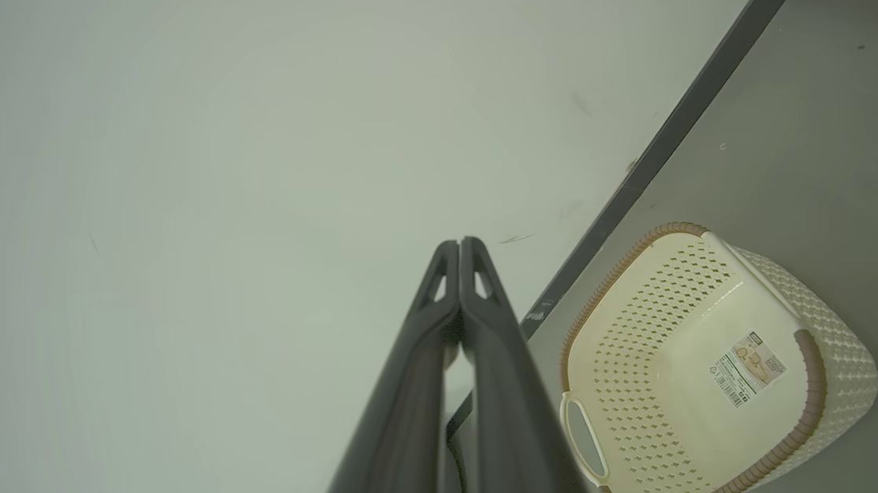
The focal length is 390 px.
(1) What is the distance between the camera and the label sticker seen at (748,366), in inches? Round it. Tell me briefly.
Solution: The depth is 16 inches.
